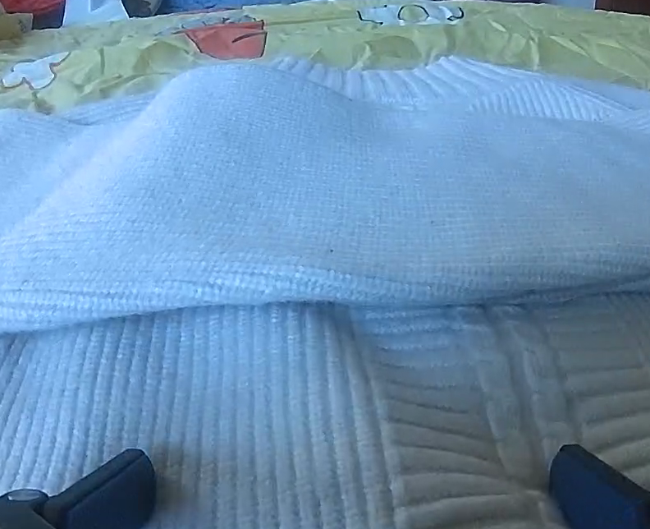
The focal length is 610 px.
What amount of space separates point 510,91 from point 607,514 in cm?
27.7

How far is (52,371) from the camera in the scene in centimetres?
16.6

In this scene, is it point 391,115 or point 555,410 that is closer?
point 555,410

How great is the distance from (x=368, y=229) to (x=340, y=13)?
0.410 m

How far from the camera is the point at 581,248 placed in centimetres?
18.7

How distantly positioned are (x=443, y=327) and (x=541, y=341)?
0.096 ft

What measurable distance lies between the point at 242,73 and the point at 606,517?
22.1cm

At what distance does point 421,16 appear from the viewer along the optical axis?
20.73 inches

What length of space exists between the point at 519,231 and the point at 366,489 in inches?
4.14

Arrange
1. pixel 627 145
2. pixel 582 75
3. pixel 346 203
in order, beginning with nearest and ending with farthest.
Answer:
pixel 346 203 → pixel 627 145 → pixel 582 75

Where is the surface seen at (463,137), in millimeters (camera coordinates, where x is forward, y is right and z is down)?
(252, 58, -54)

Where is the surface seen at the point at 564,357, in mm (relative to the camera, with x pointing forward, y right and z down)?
(166, 69, 26)

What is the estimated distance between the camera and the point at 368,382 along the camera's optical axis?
0.515ft

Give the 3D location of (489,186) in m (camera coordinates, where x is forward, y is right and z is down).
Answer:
(0.218, 0.060, -0.029)

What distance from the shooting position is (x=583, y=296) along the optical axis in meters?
0.186

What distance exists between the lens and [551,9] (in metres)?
0.560

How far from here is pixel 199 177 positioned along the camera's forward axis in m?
0.208

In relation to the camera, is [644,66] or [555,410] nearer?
[555,410]

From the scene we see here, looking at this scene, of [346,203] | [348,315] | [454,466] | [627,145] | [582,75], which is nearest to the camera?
[454,466]

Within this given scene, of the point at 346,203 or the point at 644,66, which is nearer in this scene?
the point at 346,203

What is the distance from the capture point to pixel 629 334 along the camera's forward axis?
17.2cm

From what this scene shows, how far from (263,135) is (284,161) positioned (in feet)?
0.057

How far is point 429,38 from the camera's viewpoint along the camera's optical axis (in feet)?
1.459
